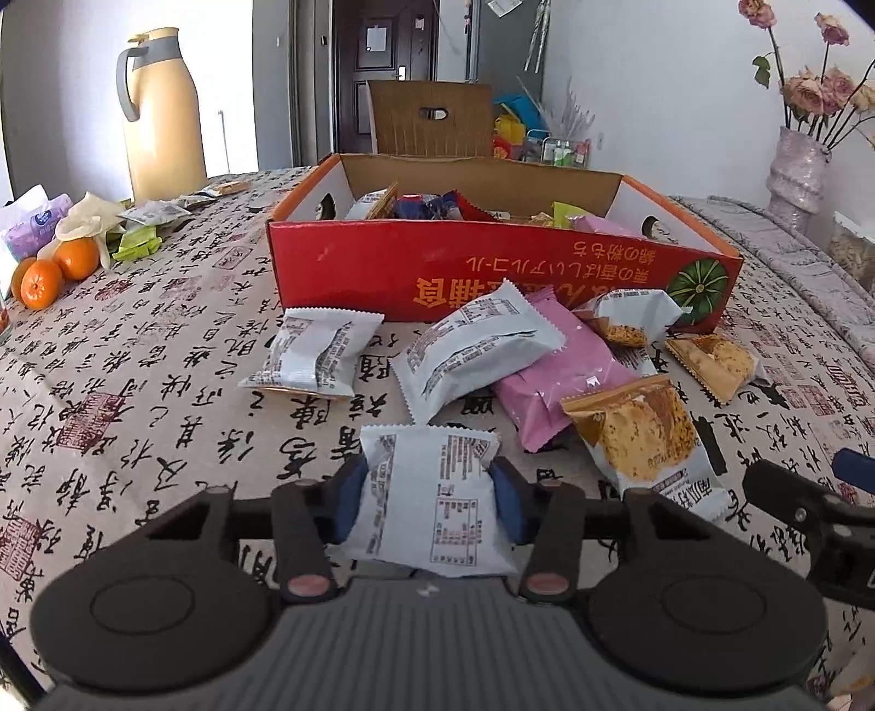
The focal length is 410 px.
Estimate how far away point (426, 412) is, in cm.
18.2
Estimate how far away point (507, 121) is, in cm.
234.0
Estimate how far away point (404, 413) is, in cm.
19.7
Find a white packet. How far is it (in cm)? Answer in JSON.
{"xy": [496, 334], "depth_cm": 18.7}
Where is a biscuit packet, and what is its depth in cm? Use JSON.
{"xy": [639, 435], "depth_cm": 15.4}
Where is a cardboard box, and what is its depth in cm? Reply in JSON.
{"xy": [405, 270], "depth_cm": 23.1}
